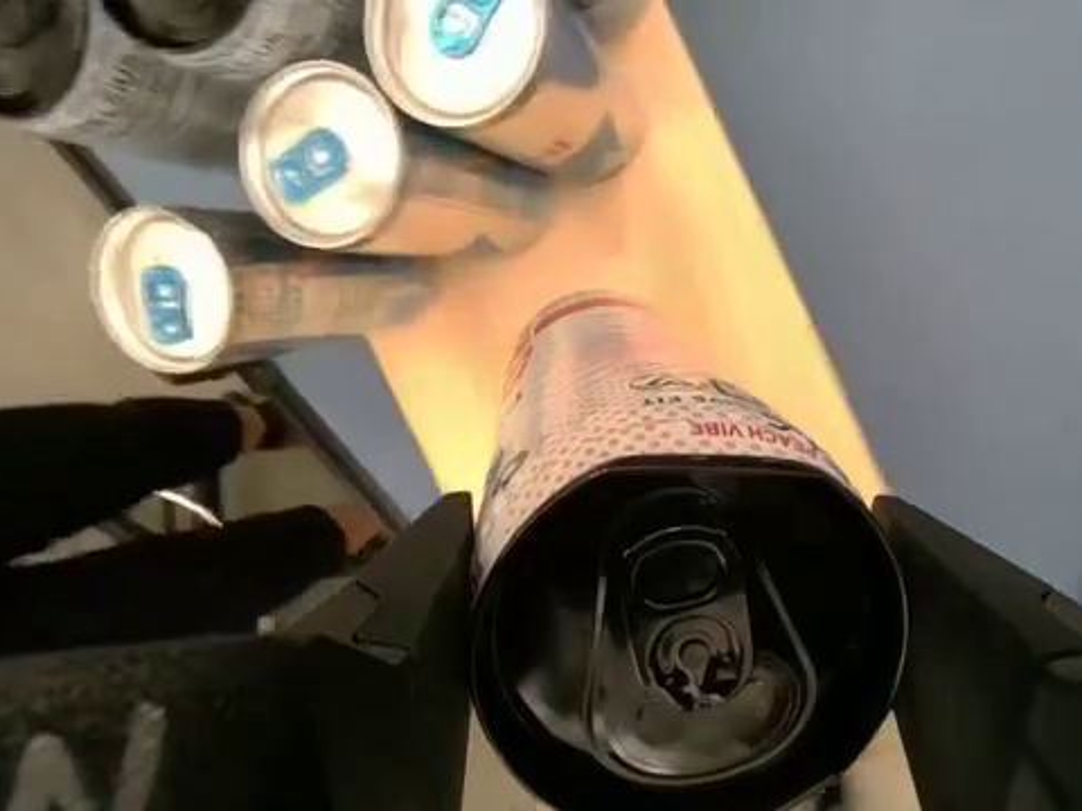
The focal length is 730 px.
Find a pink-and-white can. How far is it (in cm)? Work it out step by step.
Pixel: (654, 485)
Opposite edges: (474, 553), (891, 553)
Apparent size = 891 - 474 = 417 px
True size: about 5.0 cm
Depth = focal length * true size / apparent size = 730 * 5.0 / 417 = 8.8 cm
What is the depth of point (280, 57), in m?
0.203
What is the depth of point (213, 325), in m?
0.222
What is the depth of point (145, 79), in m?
0.204
